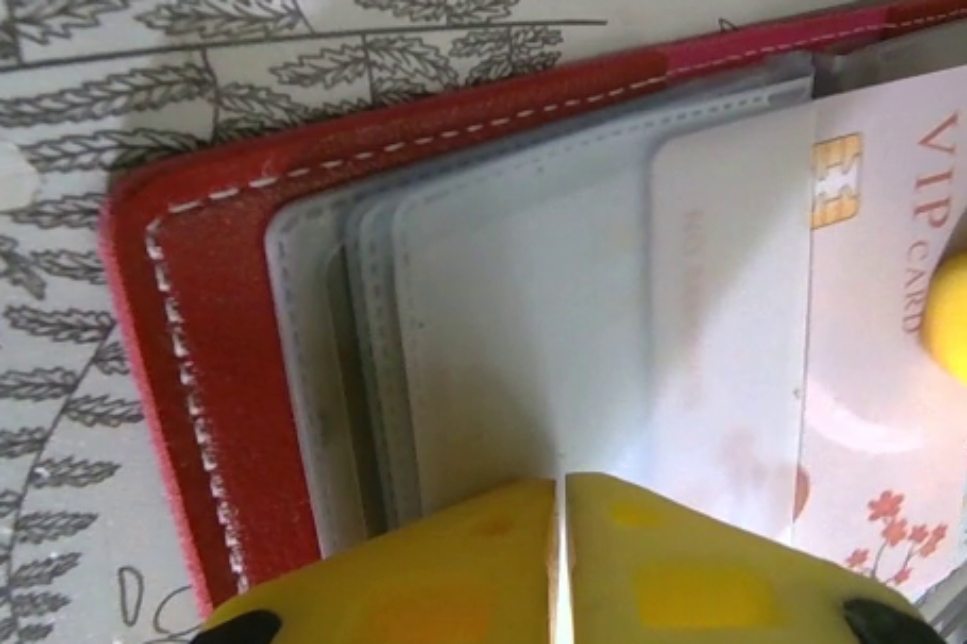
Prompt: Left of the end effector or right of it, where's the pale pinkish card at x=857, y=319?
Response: Right.

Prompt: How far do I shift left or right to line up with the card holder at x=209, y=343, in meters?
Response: 0.029 m to the left.

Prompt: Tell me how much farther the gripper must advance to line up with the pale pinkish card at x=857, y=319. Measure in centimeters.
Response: About 2.9 cm.

